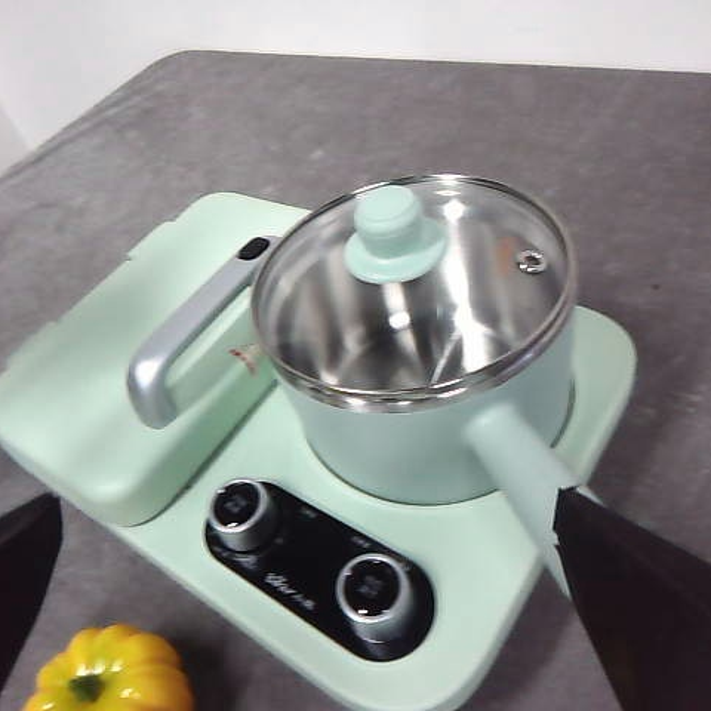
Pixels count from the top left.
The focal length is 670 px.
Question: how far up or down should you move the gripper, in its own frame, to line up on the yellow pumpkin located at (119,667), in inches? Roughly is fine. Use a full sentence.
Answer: The TCP, moving up or down in the gripper frame to center on the yellow pumpkin located at (119,667), needs to go 8 in down.

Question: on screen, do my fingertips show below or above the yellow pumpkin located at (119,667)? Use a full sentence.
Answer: In the frame, the fingertips are above the yellow pumpkin located at (119,667).

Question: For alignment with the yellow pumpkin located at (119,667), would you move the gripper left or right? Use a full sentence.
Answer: In the photo, the yellow pumpkin located at (119,667) is found to the left of the gripper.

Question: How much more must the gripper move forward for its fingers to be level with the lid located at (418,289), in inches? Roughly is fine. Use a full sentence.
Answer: Along the gripper's pointing direction, the lid located at (418,289) lies ahead of the fingertips by 7 in.

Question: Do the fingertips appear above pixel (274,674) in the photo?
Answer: Yes.

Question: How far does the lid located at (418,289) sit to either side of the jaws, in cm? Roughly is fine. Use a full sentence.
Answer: Taken left-right from the claw, the lid located at (418,289) is located 5 cm right.

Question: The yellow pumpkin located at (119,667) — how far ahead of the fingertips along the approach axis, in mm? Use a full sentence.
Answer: The forward distance from the fingertips along the tool axis to the yellow pumpkin located at (119,667) is 149 mm.

